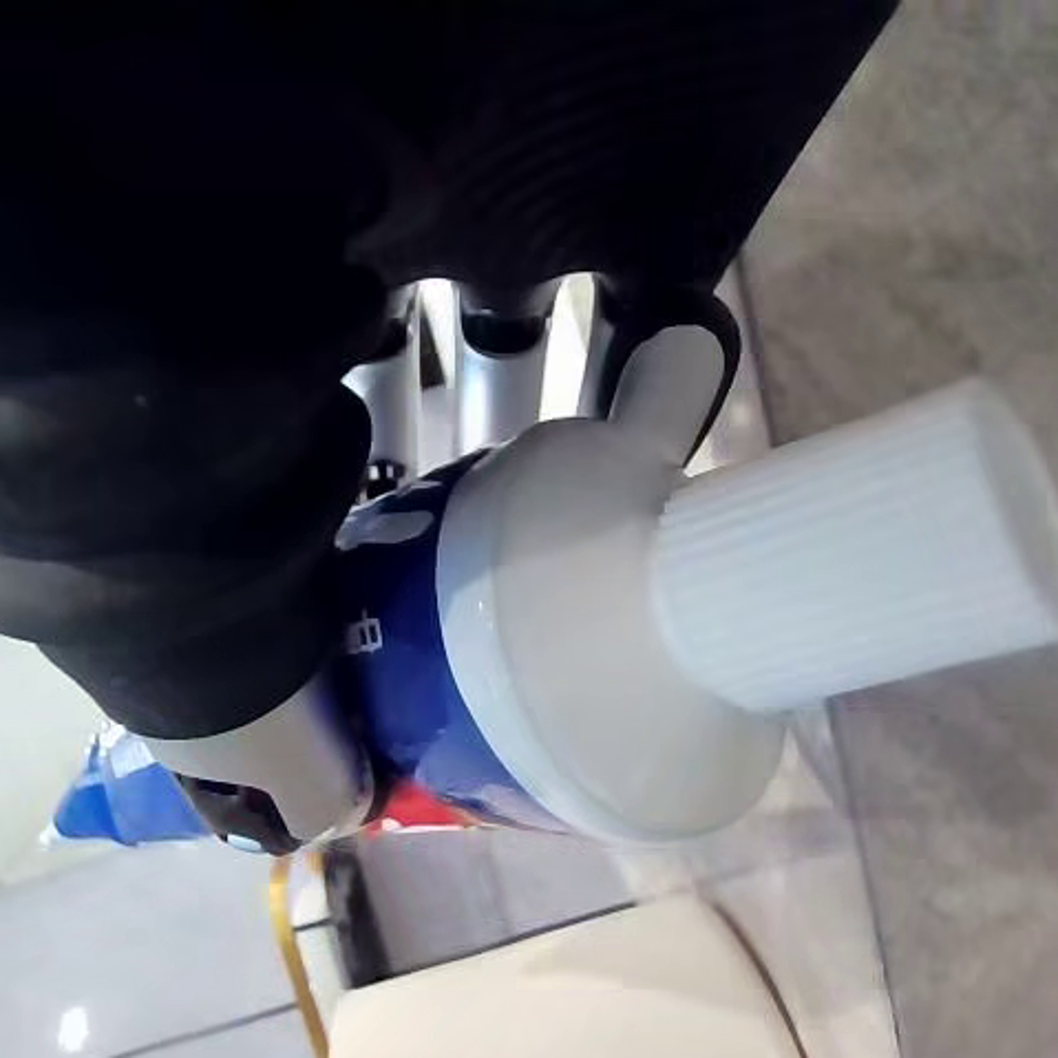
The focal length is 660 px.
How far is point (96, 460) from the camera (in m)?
0.05
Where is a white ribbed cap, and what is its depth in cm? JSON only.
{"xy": [895, 546], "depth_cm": 6.2}
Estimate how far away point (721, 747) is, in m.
0.08
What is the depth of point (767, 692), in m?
0.07
